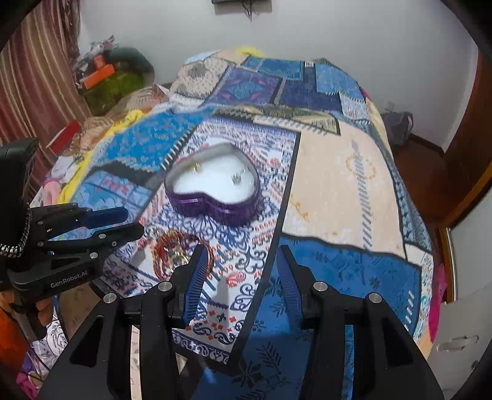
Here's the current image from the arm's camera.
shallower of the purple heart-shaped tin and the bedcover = purple heart-shaped tin
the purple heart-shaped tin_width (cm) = 9
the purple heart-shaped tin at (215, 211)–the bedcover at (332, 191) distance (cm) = 15
